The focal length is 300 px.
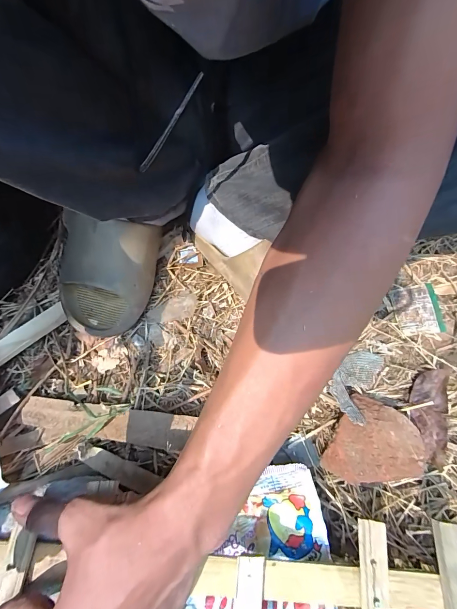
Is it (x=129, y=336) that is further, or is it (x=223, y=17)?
(x=129, y=336)

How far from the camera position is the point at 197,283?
0.424 m

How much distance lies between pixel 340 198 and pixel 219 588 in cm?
30.6

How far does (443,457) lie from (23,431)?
1.474 feet

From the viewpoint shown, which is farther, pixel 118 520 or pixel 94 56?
pixel 94 56

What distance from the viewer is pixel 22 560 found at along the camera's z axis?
22.0 cm

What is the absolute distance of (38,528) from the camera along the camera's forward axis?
0.691 ft

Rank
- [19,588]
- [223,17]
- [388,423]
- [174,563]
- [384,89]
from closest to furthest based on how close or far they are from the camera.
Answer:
[384,89], [223,17], [174,563], [19,588], [388,423]

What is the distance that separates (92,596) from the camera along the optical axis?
0.571ft

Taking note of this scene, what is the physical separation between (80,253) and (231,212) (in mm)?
196

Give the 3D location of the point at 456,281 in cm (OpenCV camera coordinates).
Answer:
(27.5, -2.7, 36.4)

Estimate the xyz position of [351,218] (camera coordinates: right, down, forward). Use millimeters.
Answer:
(62, -44, 153)

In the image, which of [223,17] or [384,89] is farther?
[223,17]

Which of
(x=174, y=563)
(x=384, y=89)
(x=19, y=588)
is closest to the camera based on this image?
(x=384, y=89)

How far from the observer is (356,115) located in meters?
0.140

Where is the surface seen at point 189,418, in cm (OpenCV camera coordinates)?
(-4.0, 11.8, 31.3)

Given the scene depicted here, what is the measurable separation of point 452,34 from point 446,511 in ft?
1.159

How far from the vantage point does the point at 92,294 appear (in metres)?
0.403

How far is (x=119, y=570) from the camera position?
0.176m

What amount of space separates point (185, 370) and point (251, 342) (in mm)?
207

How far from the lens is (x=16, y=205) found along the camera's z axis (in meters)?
0.397

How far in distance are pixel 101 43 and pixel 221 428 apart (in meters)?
0.274

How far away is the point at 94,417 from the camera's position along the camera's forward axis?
0.328 metres
